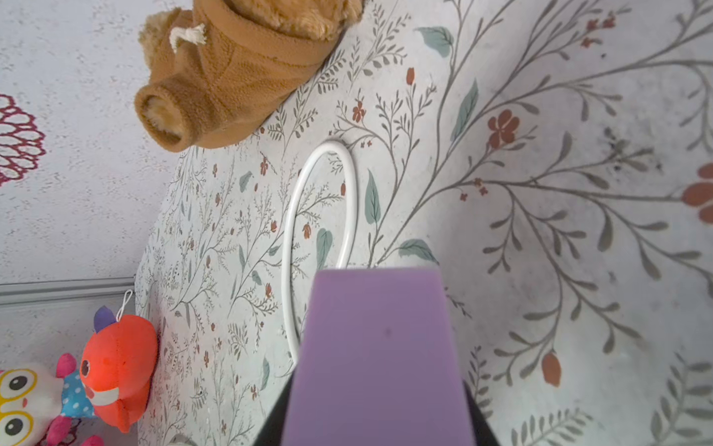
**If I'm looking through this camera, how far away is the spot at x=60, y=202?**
61.3 centimeters or so.

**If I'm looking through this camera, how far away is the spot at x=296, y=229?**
28.3 centimeters or so.

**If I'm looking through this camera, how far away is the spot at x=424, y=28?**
18.2 centimeters or so.

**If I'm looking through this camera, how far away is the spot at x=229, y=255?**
38.9 centimeters or so.

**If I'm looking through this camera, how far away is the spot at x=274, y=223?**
31.1 centimeters or so.

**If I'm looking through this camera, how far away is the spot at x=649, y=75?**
10.7 centimeters or so.

